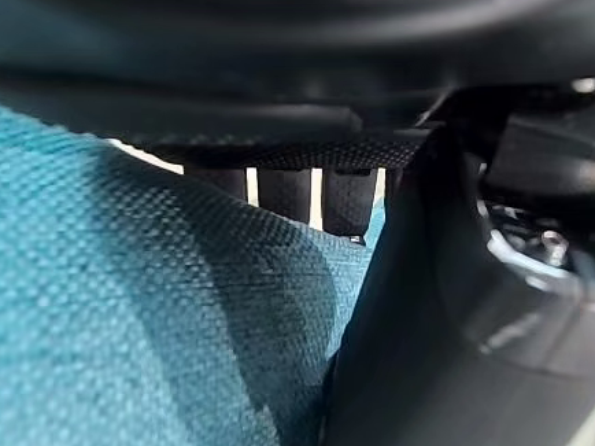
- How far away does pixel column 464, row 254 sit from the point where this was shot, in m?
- approximately 0.06 meters
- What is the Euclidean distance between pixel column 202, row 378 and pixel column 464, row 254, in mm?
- approximately 47 millimeters
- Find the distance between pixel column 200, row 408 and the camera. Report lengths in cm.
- approximately 7 centimeters
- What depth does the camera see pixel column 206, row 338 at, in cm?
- approximately 7 centimeters
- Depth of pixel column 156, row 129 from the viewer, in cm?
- approximately 6 centimeters
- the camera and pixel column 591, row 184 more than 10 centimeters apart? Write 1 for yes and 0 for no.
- 0
